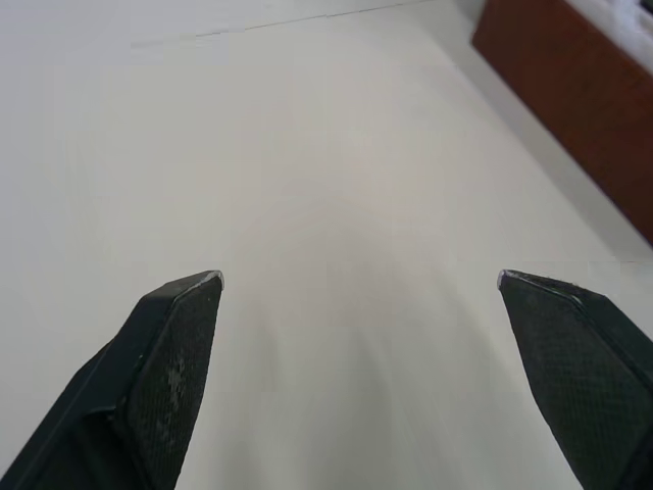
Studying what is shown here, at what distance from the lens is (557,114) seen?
0.204 m

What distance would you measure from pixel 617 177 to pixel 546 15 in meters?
0.085

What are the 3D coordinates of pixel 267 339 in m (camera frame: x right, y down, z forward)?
(-0.021, 0.034, 0.145)

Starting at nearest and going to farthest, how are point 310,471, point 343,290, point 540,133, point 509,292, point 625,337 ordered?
1. point 625,337
2. point 509,292
3. point 310,471
4. point 343,290
5. point 540,133

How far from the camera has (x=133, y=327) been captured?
0.066 meters

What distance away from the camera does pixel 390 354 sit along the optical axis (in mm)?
148

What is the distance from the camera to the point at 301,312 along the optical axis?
0.153m

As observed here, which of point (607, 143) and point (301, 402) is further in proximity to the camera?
point (607, 143)

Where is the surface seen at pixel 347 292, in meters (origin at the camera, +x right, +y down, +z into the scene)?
(0.008, 0.019, 0.160)

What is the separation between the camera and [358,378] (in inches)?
5.61

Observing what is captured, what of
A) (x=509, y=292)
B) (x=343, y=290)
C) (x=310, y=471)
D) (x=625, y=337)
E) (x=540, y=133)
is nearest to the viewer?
(x=625, y=337)

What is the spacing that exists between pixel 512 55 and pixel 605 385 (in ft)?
0.685

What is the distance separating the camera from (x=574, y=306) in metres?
0.071

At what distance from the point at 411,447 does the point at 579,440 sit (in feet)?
0.226

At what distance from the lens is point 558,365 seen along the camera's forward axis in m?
0.076

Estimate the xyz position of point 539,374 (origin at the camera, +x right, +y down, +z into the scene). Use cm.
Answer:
(4.4, 2.7, 8.3)

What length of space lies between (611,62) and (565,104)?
0.092ft

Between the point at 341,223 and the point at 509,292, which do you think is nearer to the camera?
the point at 509,292

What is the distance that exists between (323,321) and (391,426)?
0.043m

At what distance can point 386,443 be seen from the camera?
5.14 inches

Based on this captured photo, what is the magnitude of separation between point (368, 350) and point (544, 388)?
74 mm

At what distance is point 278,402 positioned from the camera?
0.133 metres

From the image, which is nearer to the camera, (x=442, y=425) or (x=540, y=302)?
(x=540, y=302)
